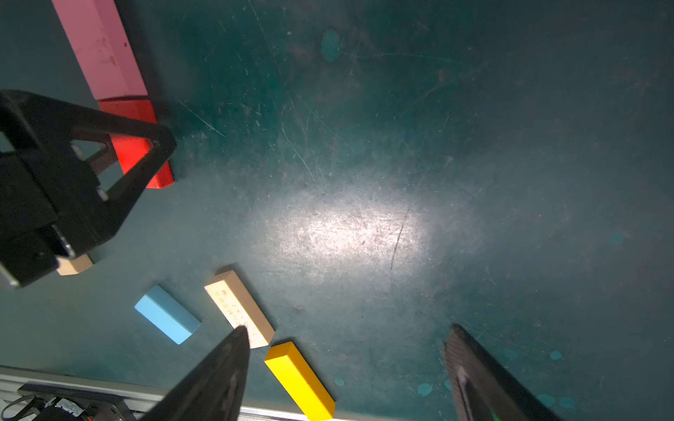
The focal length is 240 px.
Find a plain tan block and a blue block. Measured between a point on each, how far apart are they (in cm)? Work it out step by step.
Plain tan block: at (228, 291), depth: about 21.1 cm
Blue block: at (158, 306), depth: about 23.6 cm
Gap across the image: about 8.5 cm
Depth gap = 23.6 - 21.1 = 2.5 cm
Total distance = sqrt(gap across the image^2 + depth gap^2) = sqrt(8.5^2 + 2.5^2) = 8.9 cm
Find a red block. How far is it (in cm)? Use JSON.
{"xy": [132, 148], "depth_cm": 16.0}
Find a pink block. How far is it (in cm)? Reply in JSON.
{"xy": [90, 18], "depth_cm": 14.3}
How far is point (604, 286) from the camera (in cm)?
16.6
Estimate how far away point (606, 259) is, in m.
0.16
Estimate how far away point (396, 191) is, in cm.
16.6
